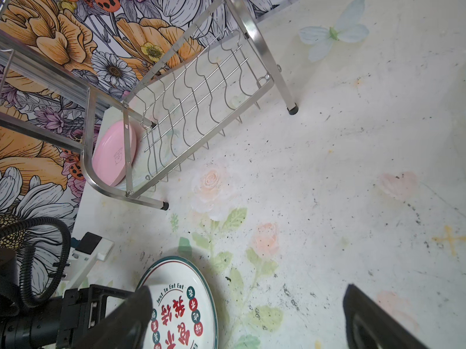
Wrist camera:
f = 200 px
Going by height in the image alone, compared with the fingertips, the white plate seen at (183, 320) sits lower.
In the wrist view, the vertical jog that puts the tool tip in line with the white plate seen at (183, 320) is 24.2 cm down.
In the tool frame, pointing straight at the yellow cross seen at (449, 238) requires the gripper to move down.
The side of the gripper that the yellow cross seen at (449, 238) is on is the right.
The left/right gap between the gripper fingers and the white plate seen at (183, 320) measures 10.1 cm left.
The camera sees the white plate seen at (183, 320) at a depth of 32.0 cm.
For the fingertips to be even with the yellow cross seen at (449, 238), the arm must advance 8.7 cm.
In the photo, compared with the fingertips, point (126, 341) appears lower.
